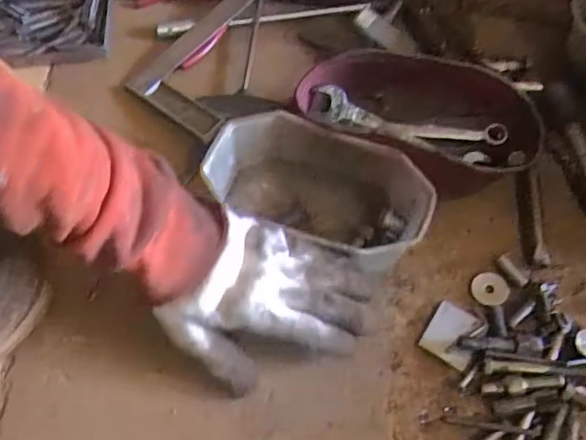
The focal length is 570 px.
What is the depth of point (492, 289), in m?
0.493
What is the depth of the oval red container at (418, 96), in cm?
53.0
